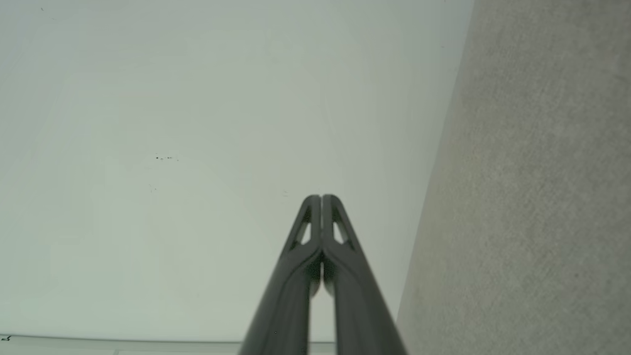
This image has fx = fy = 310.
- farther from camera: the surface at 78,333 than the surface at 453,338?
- yep
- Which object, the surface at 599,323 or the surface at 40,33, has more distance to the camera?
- The surface at 40,33 is the farther one.
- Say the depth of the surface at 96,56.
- It's roughly 536 mm from the lens.
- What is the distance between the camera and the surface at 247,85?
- It's 564 mm away.
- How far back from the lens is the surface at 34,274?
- The depth is 835 mm.
